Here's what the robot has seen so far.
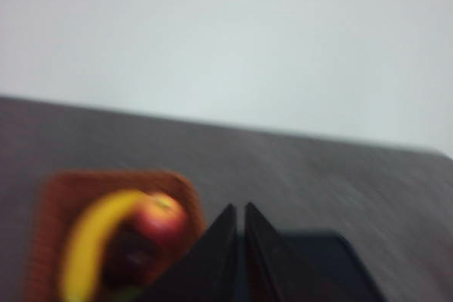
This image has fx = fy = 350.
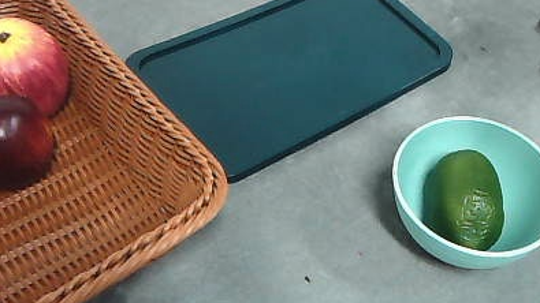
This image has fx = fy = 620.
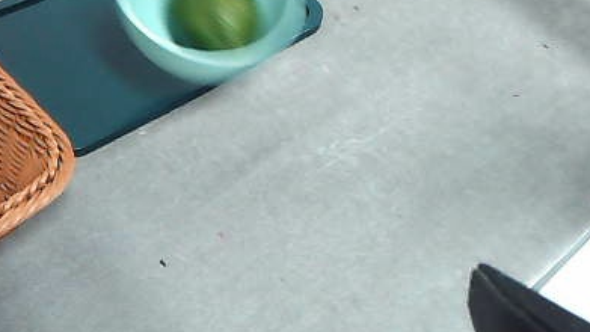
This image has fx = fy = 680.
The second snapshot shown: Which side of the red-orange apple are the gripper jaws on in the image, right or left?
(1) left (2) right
2
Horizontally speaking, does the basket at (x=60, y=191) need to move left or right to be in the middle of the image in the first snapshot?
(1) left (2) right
2
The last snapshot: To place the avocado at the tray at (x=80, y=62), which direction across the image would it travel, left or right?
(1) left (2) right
1
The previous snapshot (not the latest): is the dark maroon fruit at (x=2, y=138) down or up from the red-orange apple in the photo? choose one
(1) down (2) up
1
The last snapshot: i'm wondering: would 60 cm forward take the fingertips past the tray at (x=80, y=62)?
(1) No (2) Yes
2
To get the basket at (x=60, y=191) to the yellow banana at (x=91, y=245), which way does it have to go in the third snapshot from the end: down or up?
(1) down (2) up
1
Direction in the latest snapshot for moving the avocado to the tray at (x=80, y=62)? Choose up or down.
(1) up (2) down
2
